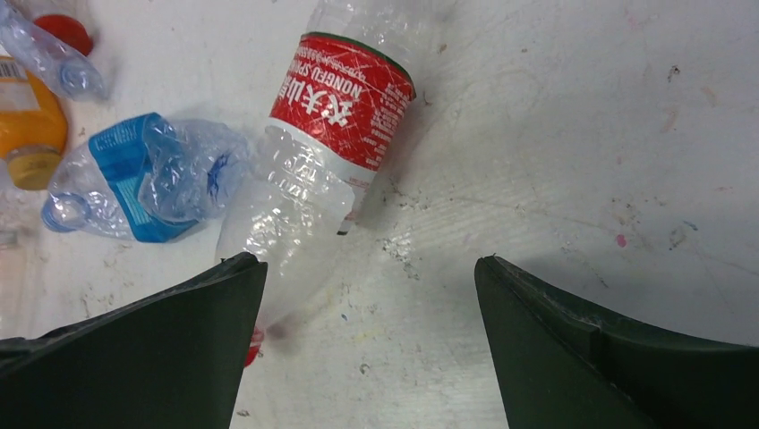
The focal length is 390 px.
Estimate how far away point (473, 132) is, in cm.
20.1
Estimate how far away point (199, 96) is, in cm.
29.3
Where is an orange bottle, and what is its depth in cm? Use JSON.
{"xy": [32, 118], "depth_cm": 34.3}
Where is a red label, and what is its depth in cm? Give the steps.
Position in the image: (346, 91)
Edges: (288, 70), (398, 124)
Size in the image = √((398 - 288)² + (124 - 70)²) = 123 px
Real size ≈ 6.0 cm
Distance from the camera = focal length · real size / size in the image = 390 · 6.0 / 123 = 19.0 cm
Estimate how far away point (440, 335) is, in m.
0.204
